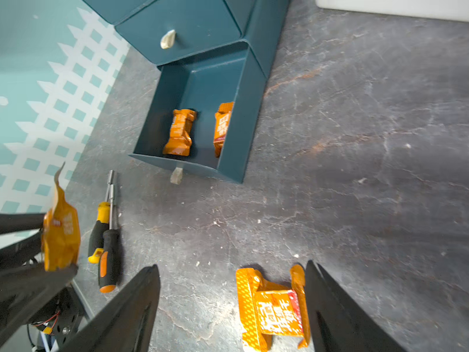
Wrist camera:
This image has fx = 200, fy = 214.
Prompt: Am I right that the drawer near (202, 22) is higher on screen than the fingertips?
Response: yes

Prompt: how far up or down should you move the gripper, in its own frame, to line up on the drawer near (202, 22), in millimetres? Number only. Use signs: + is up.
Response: 130

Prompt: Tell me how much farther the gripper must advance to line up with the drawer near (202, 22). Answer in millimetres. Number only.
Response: 222

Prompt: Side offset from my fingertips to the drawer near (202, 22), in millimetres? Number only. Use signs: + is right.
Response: -34

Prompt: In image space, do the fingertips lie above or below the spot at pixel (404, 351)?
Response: above

